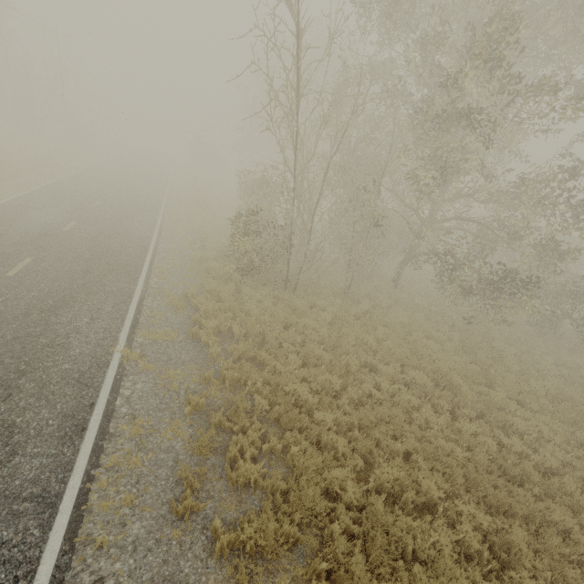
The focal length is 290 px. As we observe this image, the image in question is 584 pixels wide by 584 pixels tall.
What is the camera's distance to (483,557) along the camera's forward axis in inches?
211

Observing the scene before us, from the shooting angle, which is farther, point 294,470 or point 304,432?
point 304,432

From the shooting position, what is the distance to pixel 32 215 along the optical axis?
13922mm

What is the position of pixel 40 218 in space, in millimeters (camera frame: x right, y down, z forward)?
(-11905, -3479, 13828)

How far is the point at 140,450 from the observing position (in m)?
5.60

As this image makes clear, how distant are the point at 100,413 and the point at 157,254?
953cm

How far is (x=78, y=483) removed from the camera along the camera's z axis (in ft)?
15.5

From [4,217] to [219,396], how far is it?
45.3 ft

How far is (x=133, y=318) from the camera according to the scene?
8.95 m

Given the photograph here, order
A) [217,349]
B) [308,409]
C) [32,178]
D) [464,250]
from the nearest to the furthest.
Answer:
[308,409] < [217,349] < [464,250] < [32,178]

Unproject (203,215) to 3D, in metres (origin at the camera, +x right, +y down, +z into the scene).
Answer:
(-6.53, -5.65, 21.66)

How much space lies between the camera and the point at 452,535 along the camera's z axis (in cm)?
543

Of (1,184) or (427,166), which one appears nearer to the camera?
(427,166)

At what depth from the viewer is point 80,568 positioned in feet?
13.0

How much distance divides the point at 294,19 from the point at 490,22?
509cm

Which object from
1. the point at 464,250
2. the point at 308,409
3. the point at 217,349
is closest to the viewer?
the point at 308,409

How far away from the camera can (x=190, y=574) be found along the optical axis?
13.8 feet

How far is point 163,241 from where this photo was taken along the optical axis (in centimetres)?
1577

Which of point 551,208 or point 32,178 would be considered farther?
point 32,178

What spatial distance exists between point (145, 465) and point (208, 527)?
160 centimetres

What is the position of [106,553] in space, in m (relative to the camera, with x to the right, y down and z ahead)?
(-2.66, 3.74, 4.18)

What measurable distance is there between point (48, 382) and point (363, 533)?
22.8ft
